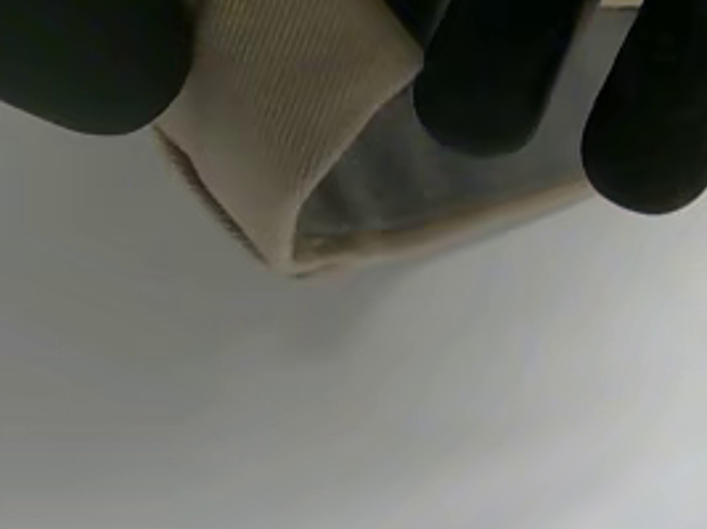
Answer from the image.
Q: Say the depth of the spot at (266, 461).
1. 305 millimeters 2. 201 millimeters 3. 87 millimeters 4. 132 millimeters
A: 2.
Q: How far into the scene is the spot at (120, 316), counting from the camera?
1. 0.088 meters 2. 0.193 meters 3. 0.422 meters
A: 2.
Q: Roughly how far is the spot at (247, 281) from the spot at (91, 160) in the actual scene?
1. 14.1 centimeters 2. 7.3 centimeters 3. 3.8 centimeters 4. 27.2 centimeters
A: 3.
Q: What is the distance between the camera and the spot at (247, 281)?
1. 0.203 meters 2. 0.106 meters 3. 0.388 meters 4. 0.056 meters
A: 1.
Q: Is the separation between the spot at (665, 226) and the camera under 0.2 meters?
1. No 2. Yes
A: 1.
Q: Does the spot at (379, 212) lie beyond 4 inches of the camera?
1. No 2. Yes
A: 2.
